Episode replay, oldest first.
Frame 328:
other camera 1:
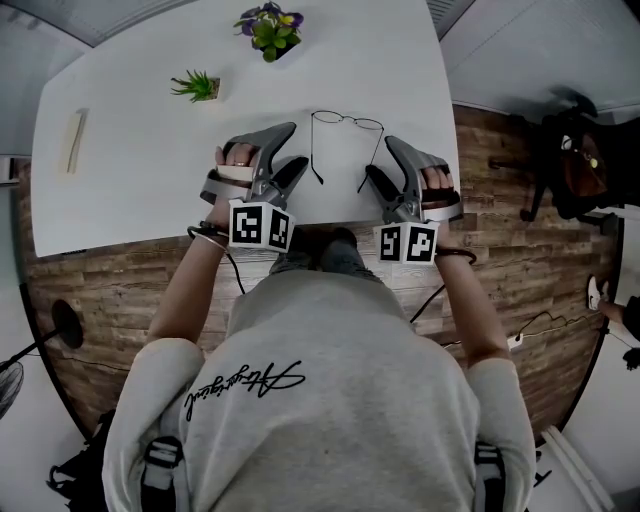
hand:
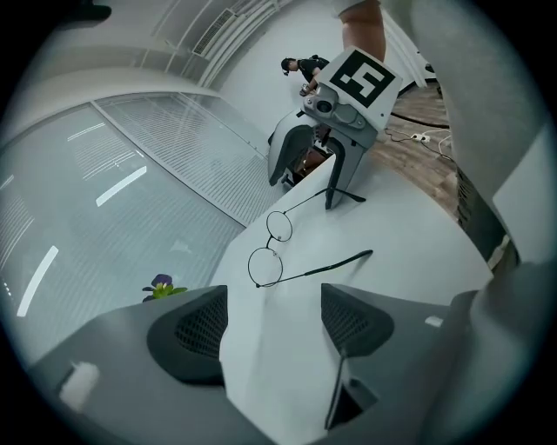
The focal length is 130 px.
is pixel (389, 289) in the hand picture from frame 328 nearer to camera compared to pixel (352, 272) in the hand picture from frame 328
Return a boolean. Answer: true
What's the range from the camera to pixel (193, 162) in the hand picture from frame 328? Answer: 27.7 inches
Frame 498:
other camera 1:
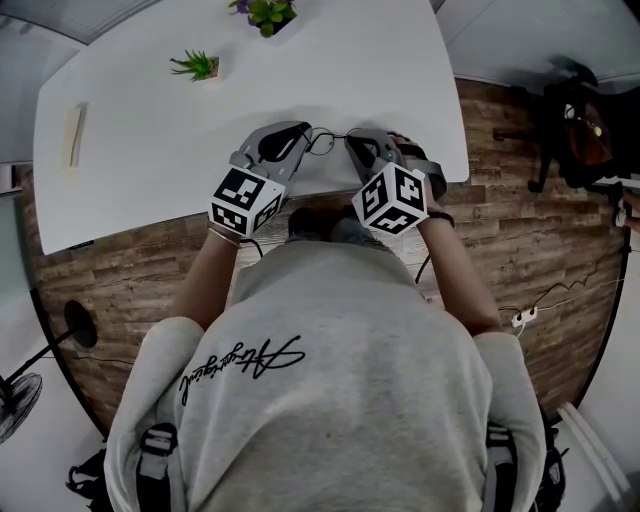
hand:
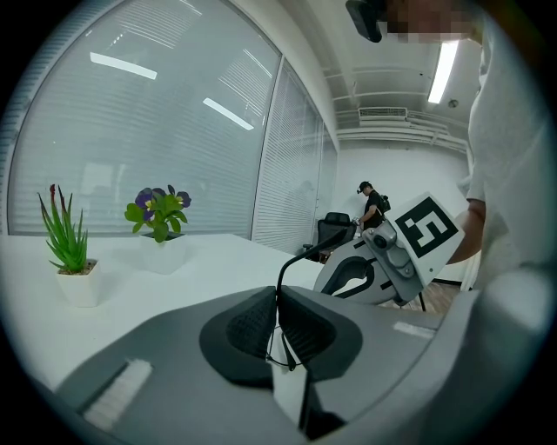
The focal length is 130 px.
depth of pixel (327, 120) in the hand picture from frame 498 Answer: 68.4 inches
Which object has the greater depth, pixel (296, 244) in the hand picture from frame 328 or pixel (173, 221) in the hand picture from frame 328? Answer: pixel (173, 221) in the hand picture from frame 328
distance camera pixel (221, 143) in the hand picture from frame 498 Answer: 20.8 inches
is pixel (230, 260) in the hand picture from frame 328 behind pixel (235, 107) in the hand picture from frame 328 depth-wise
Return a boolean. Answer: false
